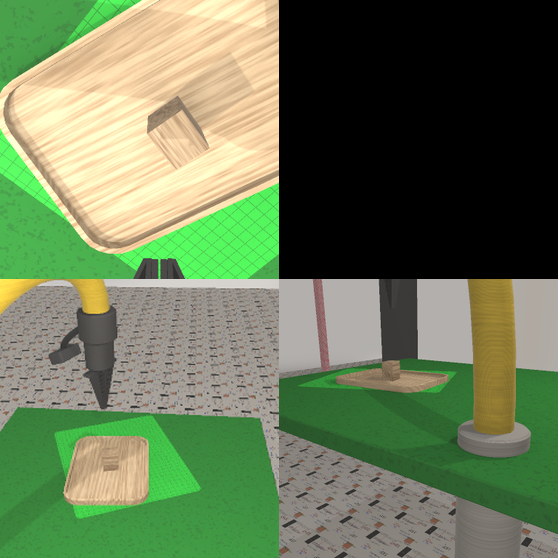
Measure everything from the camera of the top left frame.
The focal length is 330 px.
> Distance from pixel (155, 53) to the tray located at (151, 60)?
~0.6 cm
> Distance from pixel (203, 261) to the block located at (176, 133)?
~16.5 cm
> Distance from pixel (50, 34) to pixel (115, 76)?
~5.9 cm
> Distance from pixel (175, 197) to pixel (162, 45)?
~13.6 cm
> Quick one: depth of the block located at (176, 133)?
~23.0 cm
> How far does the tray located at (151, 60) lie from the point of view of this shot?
~25.8 cm
